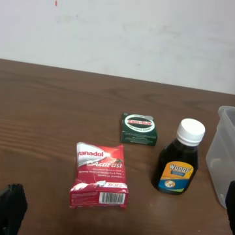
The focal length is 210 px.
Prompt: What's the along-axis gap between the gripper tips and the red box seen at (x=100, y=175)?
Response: Approx. 13.1 centimeters.

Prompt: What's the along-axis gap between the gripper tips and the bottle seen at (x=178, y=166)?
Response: Approx. 14.0 centimeters.

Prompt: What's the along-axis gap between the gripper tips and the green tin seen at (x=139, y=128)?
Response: Approx. 25.6 centimeters.

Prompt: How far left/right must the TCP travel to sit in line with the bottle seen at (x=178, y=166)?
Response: My estimate is 7.2 centimeters right.

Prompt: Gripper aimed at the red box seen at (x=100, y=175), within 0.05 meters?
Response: No

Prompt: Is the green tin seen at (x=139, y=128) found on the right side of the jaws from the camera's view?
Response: Yes

